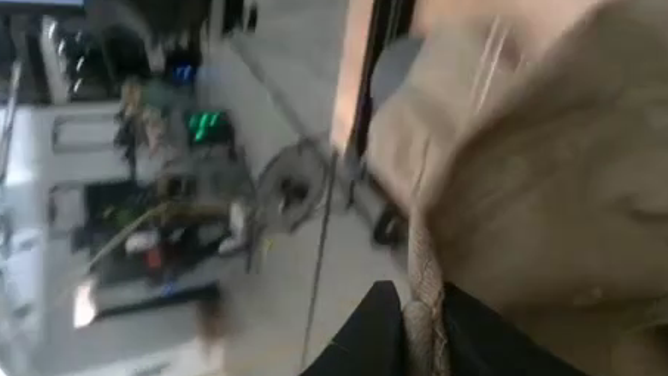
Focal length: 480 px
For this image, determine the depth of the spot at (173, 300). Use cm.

~510 cm

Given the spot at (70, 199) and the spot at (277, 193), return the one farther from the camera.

the spot at (70, 199)

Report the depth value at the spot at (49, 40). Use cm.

~473 cm

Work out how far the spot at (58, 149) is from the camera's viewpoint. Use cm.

~476 cm

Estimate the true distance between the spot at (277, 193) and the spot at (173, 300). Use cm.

~293 cm

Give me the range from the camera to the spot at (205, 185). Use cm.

~523 cm

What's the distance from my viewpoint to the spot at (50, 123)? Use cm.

~475 cm

